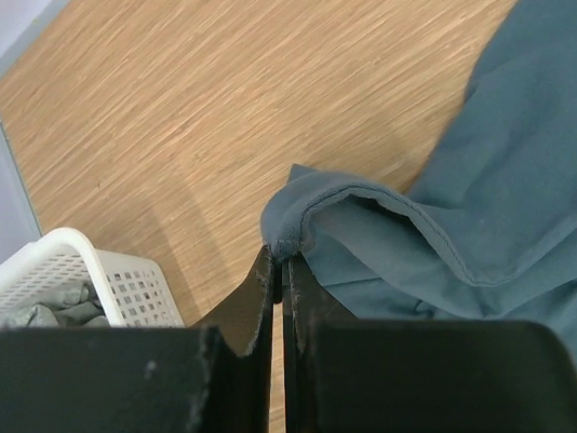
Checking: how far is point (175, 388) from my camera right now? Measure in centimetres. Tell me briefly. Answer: Point (175, 388) appears at a camera distance of 3.2 centimetres.
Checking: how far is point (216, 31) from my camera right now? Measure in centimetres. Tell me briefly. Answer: Point (216, 31) appears at a camera distance of 38.6 centimetres.
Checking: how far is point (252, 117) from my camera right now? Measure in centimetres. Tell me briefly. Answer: Point (252, 117) appears at a camera distance of 37.4 centimetres.
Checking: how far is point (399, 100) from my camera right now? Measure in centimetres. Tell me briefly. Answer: Point (399, 100) appears at a camera distance of 31.9 centimetres.
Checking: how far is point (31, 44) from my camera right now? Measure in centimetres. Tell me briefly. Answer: Point (31, 44) appears at a camera distance of 49.5 centimetres.
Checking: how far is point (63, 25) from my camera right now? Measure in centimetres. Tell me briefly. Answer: Point (63, 25) appears at a camera distance of 47.1 centimetres.
